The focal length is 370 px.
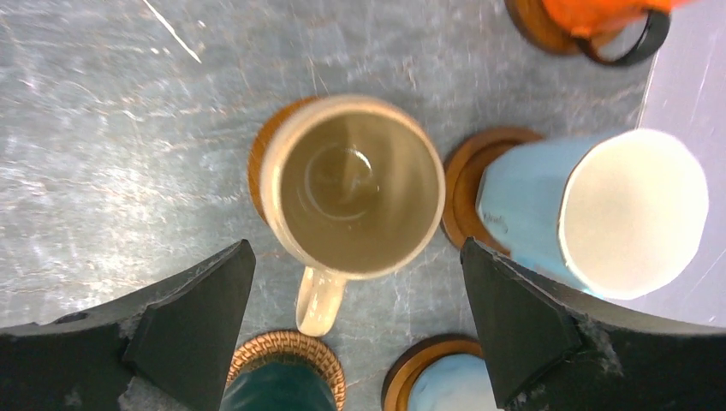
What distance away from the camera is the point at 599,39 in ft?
0.897

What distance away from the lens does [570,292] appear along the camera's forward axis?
92 mm

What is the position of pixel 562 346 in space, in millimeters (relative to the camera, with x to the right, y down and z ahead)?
(42, 29, 76)

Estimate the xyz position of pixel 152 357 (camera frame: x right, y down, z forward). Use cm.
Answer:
(-4.4, 3.2, 7.7)

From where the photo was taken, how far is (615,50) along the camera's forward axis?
11.73 inches

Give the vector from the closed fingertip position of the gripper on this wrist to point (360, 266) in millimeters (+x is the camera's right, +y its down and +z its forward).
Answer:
(1, 13, 37)

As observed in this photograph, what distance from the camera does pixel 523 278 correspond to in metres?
0.100

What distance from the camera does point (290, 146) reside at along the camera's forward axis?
16.8 cm

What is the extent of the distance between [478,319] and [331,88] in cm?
19.2

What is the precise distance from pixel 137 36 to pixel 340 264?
0.661 feet

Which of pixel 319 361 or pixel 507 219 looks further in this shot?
pixel 319 361

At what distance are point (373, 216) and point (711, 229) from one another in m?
0.249

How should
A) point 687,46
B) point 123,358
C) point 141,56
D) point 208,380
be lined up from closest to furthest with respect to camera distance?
point 123,358 → point 208,380 → point 141,56 → point 687,46

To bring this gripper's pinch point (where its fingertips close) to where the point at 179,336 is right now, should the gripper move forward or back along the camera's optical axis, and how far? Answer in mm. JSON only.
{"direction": "back", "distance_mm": 61}

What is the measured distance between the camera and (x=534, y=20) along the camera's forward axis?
0.884ft

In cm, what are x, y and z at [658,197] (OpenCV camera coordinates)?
(15.2, -0.5, 18.7)

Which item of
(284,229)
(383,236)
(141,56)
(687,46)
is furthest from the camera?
(687,46)

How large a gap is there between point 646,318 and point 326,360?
9.59 inches

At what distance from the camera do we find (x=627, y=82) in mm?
302

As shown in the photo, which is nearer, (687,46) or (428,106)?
(428,106)

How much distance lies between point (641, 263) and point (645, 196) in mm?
35

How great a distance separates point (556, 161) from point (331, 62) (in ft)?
0.529

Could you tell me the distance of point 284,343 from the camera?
10.83 inches

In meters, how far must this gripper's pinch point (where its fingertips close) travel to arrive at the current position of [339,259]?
0.042

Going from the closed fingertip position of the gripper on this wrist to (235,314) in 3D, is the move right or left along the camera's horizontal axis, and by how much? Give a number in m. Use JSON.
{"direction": "left", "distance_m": 0.042}

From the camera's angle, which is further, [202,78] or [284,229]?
[202,78]

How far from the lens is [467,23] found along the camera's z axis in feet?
0.897
